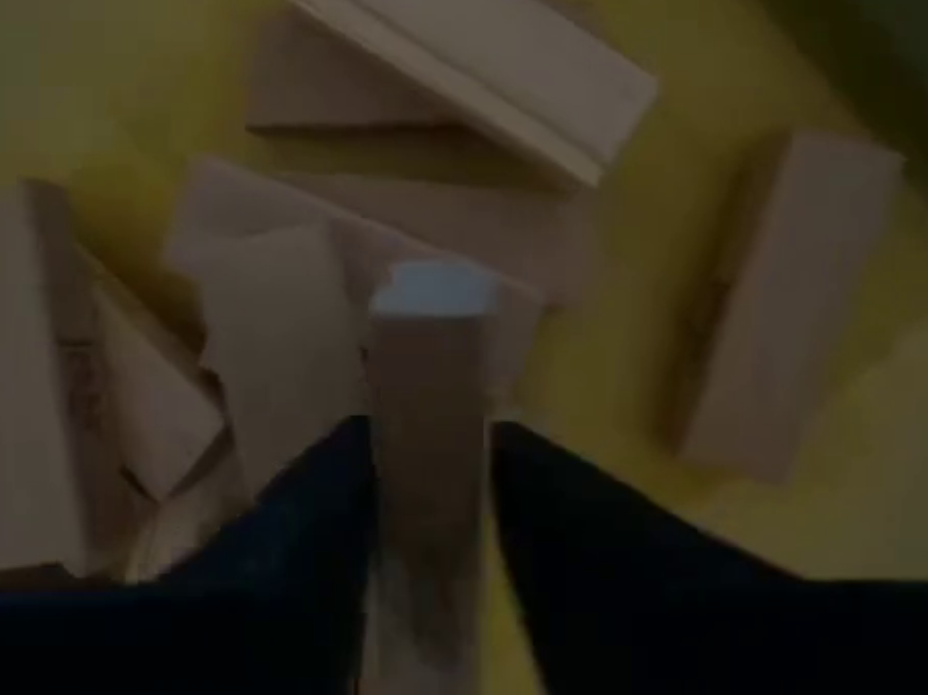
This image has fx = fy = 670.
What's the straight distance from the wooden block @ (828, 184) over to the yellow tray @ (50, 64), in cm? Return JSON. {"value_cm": 18.0}
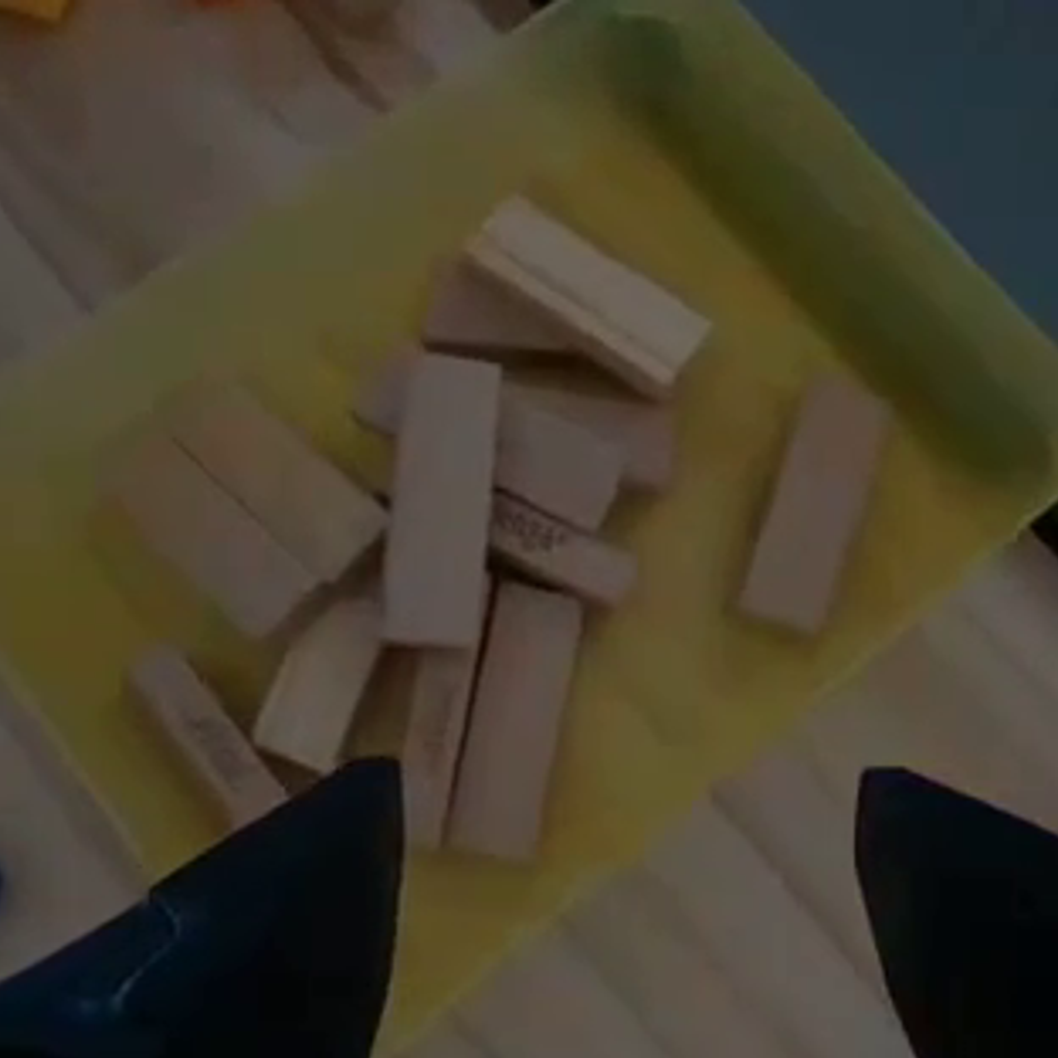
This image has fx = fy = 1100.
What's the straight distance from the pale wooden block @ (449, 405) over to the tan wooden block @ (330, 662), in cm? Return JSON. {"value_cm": 7.8}
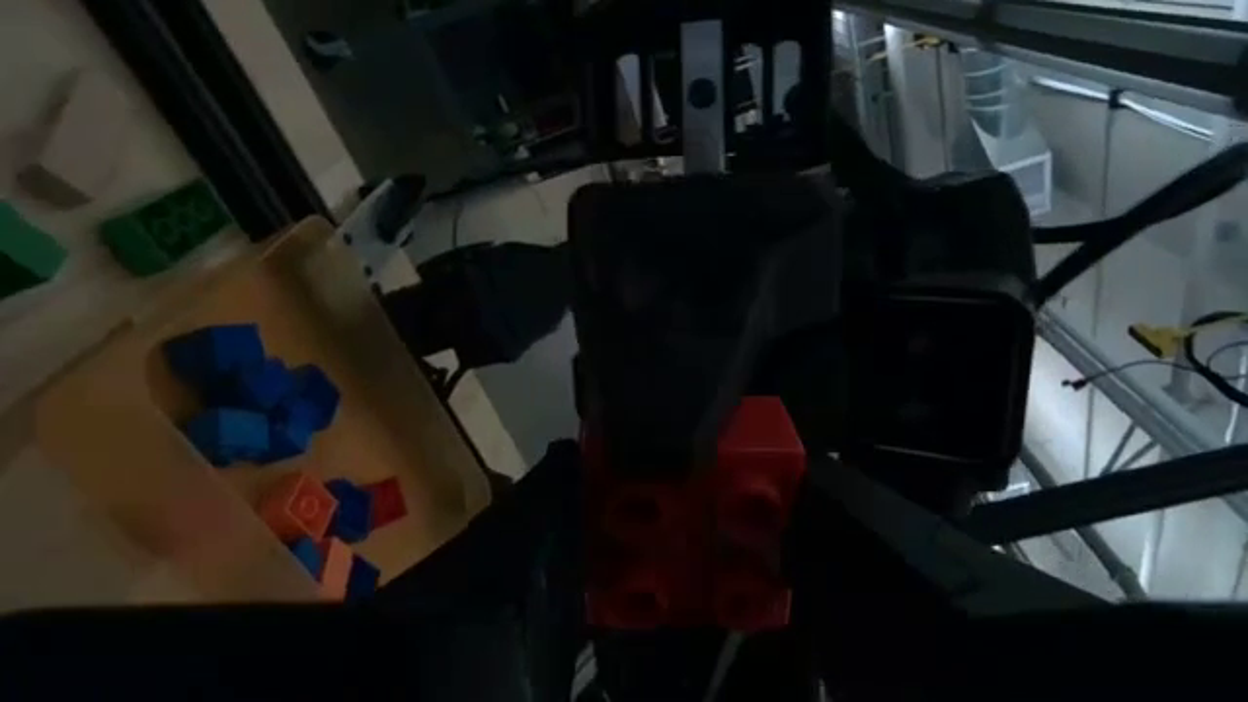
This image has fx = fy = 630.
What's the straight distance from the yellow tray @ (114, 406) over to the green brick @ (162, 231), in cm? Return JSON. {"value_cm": 12.0}
